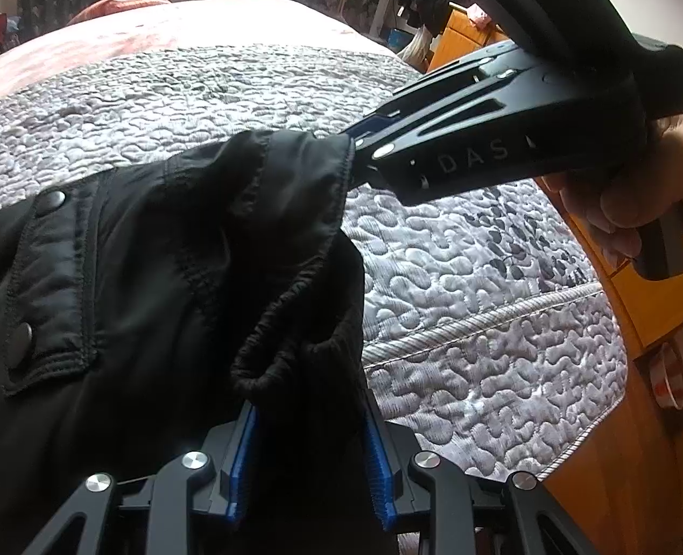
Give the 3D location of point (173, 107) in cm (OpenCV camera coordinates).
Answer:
(-19.7, -21.5, 32.8)

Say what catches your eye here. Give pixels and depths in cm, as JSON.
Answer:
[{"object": "grey quilted cover", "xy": [462, 279], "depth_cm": 28.1}, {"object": "black pants", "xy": [105, 301], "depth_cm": 9.3}]

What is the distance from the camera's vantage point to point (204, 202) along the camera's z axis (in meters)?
0.11

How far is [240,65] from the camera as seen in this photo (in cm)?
43.8

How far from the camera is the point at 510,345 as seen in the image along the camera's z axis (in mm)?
268

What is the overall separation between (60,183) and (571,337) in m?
0.55

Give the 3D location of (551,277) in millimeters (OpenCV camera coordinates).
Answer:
(247, -7, 332)

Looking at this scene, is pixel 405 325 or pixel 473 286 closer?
pixel 405 325

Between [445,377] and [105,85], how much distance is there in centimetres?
57.9

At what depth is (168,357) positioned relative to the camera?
92 millimetres

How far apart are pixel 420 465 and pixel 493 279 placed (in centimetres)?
26.2

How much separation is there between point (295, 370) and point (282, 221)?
4.7 cm

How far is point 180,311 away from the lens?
9.8 centimetres

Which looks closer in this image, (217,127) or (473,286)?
(473,286)

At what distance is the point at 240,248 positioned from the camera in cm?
11.1

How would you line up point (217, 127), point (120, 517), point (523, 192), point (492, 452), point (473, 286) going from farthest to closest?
point (523, 192) → point (217, 127) → point (473, 286) → point (492, 452) → point (120, 517)

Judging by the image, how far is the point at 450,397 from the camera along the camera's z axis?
9.00 inches

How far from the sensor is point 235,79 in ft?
1.30
